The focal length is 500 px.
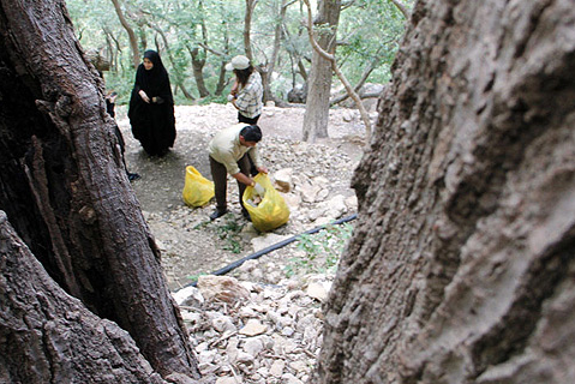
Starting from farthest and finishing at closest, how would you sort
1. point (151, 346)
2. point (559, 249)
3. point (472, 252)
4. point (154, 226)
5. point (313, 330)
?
point (154, 226) → point (313, 330) → point (151, 346) → point (472, 252) → point (559, 249)

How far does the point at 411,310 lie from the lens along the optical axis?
29.3 inches

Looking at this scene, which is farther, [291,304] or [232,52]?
[232,52]

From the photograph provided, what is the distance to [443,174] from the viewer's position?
64cm

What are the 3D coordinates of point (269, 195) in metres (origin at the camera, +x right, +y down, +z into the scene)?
(-0.20, 0.03, 5.49)

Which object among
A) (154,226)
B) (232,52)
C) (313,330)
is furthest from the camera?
(232,52)

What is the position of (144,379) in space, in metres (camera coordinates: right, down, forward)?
(-0.36, 0.48, 1.27)

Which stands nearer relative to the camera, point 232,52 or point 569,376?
point 569,376

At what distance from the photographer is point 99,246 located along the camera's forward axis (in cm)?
148

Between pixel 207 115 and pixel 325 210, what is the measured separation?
4.77m

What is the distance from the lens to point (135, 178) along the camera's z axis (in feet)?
23.4

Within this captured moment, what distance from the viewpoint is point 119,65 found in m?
18.9

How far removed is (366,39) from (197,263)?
20.6ft

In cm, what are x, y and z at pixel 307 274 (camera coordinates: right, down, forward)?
(16, 63, 388)

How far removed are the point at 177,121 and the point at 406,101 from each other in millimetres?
9174

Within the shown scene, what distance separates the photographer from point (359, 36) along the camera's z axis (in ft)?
31.4

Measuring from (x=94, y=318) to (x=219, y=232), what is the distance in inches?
183

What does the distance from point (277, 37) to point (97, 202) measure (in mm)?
12750

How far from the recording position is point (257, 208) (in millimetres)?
5481

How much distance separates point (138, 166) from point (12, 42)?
638 centimetres

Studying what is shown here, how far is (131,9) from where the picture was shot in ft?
44.5

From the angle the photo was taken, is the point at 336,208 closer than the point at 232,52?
Yes

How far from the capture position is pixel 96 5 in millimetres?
13942
